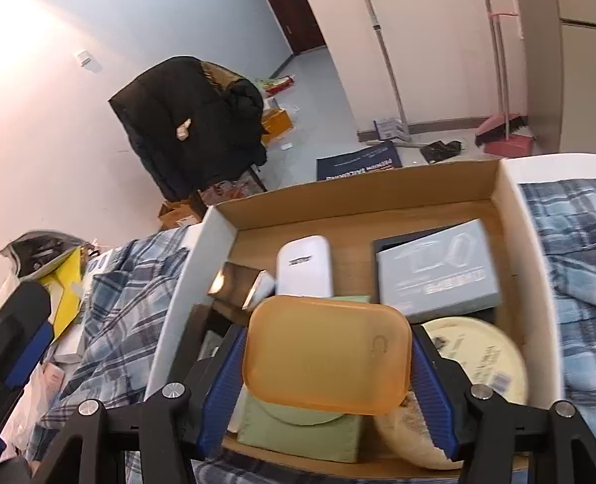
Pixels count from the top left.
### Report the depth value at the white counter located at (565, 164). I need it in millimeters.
The white counter located at (565, 164) sits about 197mm away.

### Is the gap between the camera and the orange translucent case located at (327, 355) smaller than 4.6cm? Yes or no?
no

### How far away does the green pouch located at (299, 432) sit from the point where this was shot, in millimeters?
134mm from the camera.

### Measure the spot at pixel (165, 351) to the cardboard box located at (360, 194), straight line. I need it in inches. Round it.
Estimated: 7in.

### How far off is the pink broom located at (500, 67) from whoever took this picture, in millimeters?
It's 881mm away.

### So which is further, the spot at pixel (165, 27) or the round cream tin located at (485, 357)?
The spot at pixel (165, 27).

